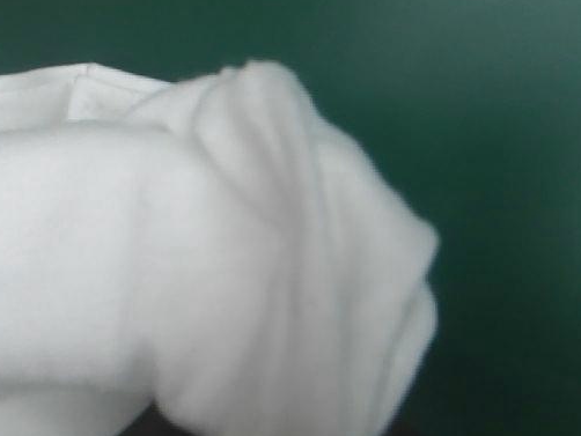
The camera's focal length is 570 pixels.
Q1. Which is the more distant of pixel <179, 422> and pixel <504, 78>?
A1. Pixel <504, 78>.

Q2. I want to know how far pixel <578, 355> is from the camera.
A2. Maybe 103 mm.

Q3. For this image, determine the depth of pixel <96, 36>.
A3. I'd estimate 124 mm.

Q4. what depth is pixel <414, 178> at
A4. Estimated at 106 mm.

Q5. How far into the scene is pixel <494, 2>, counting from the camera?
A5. Roughly 97 mm from the viewpoint.

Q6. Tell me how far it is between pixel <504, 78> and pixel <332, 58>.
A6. 30 mm or so.

